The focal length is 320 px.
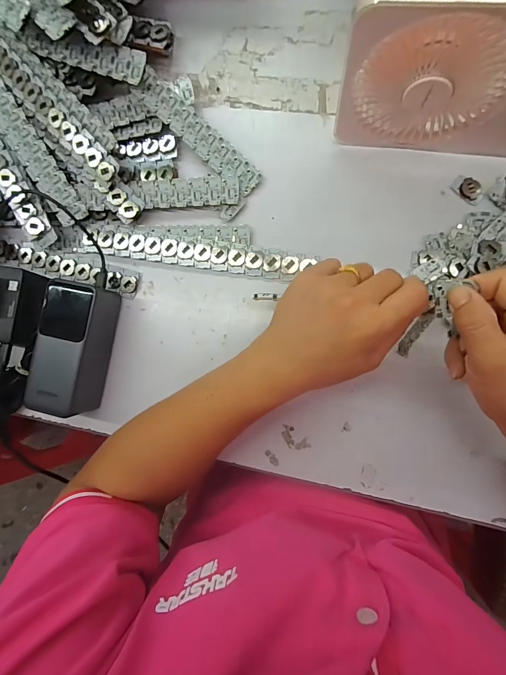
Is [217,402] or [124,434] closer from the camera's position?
[217,402]

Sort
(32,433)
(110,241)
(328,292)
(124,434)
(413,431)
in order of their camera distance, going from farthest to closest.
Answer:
(32,433), (110,241), (413,431), (124,434), (328,292)

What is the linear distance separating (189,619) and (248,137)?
40.2cm

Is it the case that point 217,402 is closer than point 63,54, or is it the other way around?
point 217,402

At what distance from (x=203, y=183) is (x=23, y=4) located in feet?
0.726

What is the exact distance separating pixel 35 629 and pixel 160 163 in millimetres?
385

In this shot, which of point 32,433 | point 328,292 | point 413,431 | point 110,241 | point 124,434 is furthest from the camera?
point 32,433

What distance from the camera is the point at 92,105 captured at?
0.347m

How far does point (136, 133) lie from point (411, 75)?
10.46 inches

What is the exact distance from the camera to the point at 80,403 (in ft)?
1.054

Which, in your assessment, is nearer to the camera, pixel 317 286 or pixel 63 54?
pixel 317 286

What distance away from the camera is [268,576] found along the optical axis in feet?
0.652

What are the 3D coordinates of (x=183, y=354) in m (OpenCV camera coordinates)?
(-0.074, 0.018, 0.345)

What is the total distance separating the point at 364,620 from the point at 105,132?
1.466 feet

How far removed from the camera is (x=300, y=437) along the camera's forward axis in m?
0.324

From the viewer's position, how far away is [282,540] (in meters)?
0.224

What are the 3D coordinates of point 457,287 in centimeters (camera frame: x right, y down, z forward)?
(14.6, -3.5, 23.1)

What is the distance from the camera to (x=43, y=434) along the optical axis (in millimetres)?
1220

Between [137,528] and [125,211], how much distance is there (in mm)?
298

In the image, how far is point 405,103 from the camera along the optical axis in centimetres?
26.2

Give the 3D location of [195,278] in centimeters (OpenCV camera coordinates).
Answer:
(-6.1, -6.3, 34.6)

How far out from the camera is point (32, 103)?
330 millimetres

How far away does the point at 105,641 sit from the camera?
18.5 cm
